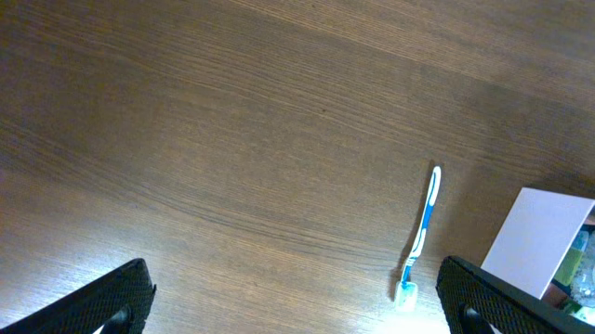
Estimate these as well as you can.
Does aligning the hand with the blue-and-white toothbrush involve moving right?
Yep

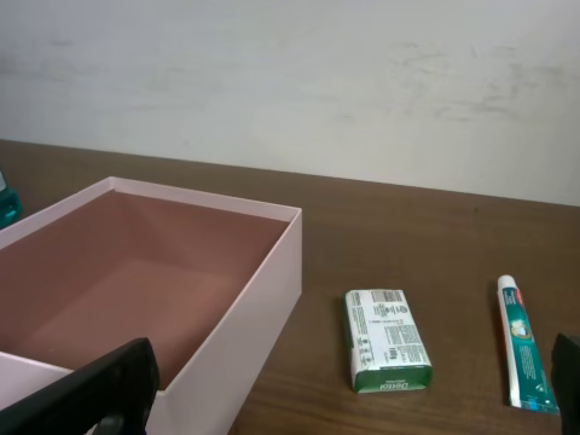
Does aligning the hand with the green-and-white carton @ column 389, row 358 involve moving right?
Yep

